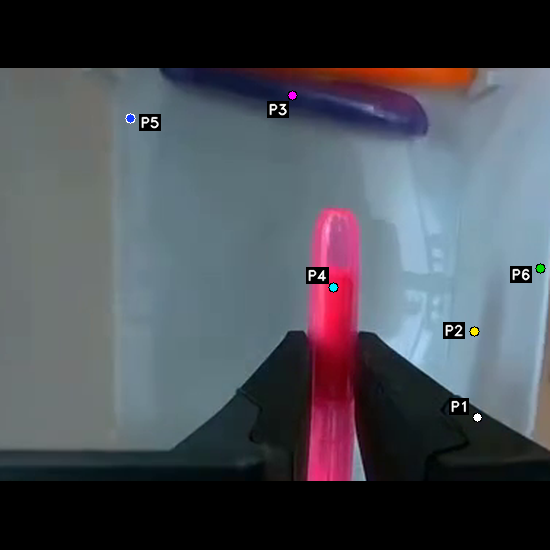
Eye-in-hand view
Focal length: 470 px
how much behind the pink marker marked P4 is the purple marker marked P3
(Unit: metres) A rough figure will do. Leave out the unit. 0.05
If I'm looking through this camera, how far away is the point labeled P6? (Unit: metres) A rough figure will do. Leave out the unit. 0.16
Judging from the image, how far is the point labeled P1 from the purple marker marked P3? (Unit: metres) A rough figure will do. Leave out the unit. 0.12
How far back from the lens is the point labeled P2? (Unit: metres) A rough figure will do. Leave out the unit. 0.17
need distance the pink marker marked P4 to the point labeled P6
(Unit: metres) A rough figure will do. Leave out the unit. 0.10
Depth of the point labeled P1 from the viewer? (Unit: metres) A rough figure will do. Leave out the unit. 0.07
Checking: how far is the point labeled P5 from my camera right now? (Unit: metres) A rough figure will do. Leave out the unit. 0.16
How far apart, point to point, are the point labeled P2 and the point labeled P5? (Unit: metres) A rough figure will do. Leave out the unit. 0.14
